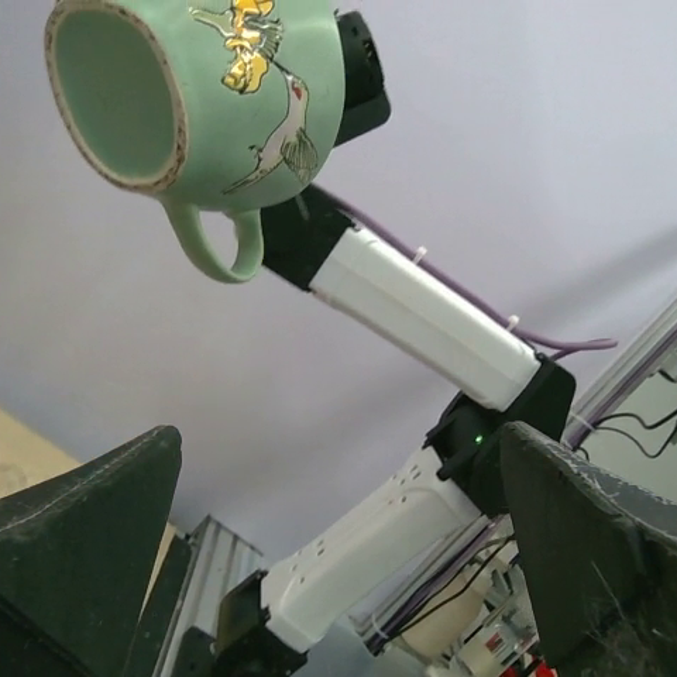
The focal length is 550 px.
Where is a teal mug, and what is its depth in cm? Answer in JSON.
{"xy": [200, 105], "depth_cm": 14.4}
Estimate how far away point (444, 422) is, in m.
0.461
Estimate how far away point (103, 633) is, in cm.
10.3
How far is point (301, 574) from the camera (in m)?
0.464
